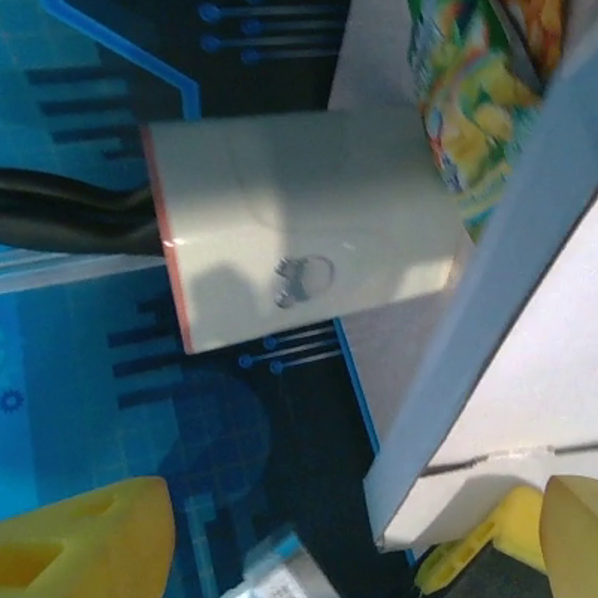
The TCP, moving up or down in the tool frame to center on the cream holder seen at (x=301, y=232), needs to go 2.2 inches down.
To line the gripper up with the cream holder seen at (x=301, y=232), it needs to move 1.2 inches left.
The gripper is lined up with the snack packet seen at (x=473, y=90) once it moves 2.4 inches right and 1.3 inches up.
